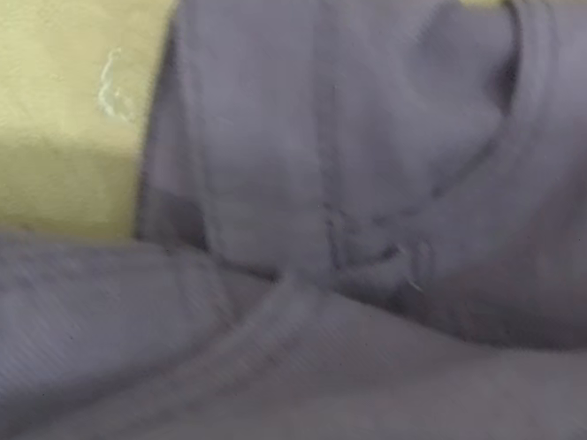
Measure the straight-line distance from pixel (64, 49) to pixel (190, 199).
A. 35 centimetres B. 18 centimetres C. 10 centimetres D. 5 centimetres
D
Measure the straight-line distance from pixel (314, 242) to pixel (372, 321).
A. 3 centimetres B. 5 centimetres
A
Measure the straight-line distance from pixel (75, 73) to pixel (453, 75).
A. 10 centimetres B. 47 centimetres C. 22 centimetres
A
